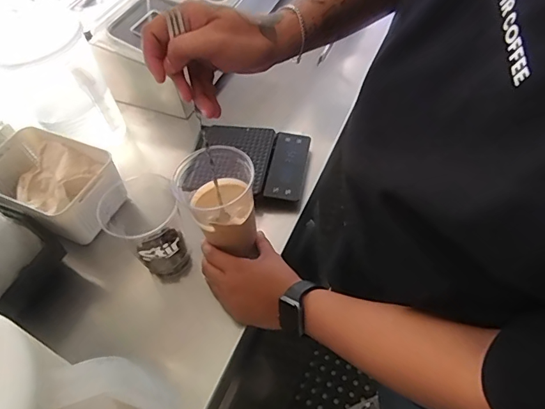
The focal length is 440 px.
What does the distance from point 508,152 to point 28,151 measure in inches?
26.57

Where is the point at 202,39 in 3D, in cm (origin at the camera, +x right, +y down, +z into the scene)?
(-5.8, -13.7, 36.9)

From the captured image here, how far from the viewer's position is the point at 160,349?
3.527 ft

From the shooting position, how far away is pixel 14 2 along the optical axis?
763mm

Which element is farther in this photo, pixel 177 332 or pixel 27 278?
pixel 177 332

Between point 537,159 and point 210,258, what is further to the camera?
point 210,258

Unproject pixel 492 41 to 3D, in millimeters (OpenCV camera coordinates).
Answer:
(124, -92, 241)

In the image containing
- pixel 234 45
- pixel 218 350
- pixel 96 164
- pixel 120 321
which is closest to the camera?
pixel 234 45

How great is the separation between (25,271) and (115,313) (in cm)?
48.7

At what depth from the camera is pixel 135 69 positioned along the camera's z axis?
764 millimetres

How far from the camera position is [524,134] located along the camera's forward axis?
20.6 cm

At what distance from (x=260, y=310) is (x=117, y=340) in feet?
2.08

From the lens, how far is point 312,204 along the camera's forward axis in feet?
2.11

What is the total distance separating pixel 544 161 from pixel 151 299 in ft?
3.29

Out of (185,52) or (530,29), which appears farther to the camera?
(185,52)

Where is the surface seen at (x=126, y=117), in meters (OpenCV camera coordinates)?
(-0.260, -0.155, 0.800)

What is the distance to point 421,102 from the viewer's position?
0.30 metres

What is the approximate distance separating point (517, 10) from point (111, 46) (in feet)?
2.17

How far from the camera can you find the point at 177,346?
3.606 ft

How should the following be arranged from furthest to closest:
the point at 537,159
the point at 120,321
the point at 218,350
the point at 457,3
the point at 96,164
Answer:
the point at 218,350 → the point at 120,321 → the point at 96,164 → the point at 457,3 → the point at 537,159

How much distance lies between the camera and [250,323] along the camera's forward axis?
1.756 feet

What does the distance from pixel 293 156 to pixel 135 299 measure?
591 mm

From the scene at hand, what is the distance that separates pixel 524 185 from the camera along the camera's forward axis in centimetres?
20.0
